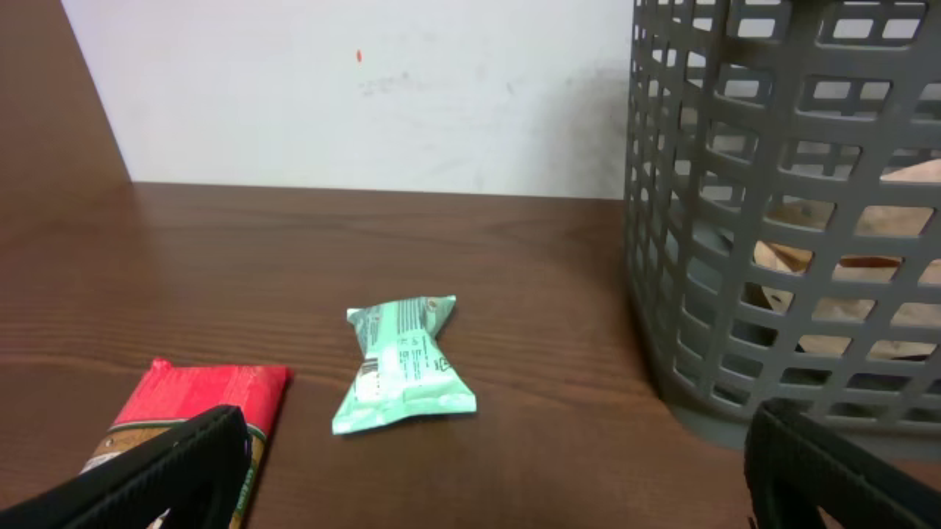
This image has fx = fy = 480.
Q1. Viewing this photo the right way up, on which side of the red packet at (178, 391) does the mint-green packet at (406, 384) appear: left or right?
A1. right

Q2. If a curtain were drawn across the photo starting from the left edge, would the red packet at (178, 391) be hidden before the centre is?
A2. yes

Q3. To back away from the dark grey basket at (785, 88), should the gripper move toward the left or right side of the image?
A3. left

